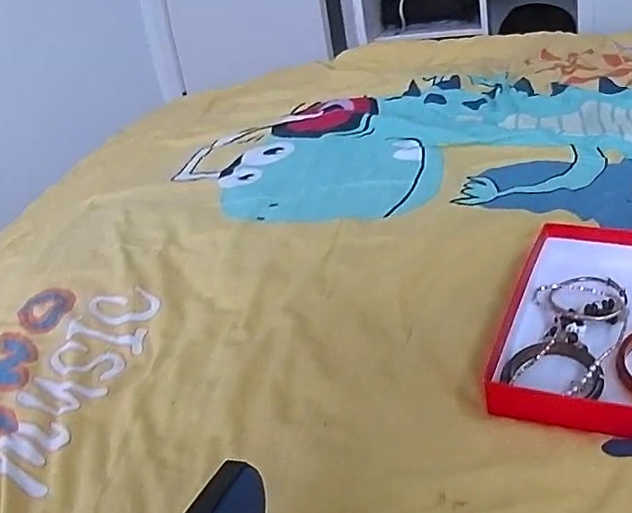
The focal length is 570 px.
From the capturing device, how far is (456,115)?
0.876m

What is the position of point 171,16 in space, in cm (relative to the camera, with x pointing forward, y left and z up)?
(242.8, 72.4, 109.0)

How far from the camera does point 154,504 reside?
391 mm

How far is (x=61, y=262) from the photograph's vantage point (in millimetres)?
787

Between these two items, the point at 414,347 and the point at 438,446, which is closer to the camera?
the point at 438,446

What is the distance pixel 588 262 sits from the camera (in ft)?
1.593

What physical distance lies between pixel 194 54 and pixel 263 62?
383 mm

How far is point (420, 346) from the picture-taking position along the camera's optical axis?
0.466m

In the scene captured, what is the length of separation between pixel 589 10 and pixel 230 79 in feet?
5.107

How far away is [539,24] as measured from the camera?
1.871 metres

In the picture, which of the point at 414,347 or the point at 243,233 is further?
the point at 243,233

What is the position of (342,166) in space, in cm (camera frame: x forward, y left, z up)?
(80.6, -3.5, 12.6)

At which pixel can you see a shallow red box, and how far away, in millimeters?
[625,416], 321 millimeters

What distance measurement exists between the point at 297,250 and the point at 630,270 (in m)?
0.350

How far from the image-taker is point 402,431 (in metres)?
0.395

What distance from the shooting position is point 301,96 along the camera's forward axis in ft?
3.891

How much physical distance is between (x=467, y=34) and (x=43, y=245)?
133.6 cm

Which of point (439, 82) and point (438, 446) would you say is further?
point (439, 82)
